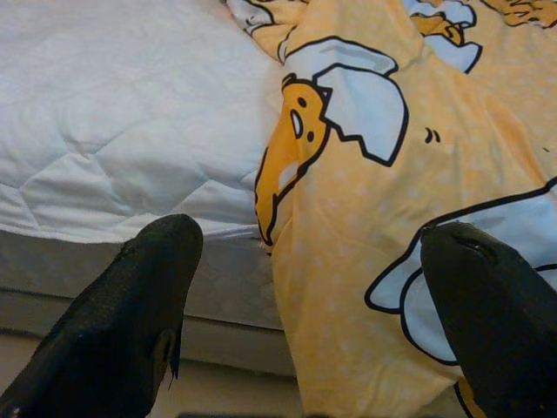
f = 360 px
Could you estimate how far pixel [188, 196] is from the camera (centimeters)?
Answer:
41.1 centimeters
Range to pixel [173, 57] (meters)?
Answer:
0.530 meters
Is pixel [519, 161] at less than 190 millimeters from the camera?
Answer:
Nope
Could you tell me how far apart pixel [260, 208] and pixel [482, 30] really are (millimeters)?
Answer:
413 millimeters
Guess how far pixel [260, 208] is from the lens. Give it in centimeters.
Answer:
38.5 centimeters
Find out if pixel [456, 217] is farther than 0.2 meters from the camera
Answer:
Yep
